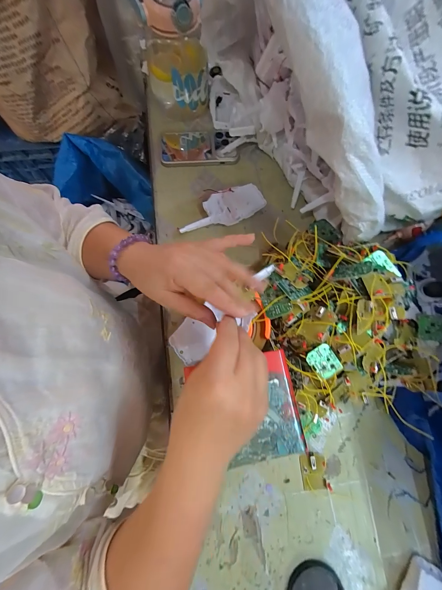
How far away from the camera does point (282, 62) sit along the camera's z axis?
310 millimetres

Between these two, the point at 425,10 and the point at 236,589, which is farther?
the point at 236,589

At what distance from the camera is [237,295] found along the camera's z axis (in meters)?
0.223

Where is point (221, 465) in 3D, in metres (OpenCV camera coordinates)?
(0.001, 0.138, 0.194)

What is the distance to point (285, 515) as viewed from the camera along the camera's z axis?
1.024 ft

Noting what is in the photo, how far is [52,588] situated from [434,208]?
1.627ft

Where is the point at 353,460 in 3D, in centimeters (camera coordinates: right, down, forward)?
(18.5, 23.1, 33.5)

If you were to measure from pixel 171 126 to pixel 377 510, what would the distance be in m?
0.722

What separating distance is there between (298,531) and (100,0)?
117.6 cm

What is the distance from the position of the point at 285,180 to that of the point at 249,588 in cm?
60.2

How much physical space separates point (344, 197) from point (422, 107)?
0.088 meters

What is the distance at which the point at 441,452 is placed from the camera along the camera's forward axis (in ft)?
1.015

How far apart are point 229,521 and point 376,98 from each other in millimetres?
501

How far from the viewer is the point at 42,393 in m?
0.197

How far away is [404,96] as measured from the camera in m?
0.213

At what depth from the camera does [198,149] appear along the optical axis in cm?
55.5

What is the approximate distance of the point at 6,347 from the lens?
185 mm

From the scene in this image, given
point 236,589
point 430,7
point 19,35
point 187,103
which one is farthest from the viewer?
point 19,35

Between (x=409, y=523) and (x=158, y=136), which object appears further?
(x=158, y=136)

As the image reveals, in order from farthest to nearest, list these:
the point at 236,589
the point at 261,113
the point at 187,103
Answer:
the point at 187,103 → the point at 261,113 → the point at 236,589

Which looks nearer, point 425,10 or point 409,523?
point 425,10

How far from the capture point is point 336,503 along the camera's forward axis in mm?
316

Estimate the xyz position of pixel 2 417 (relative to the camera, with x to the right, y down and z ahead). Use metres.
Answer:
(-0.152, 0.085, 0.166)
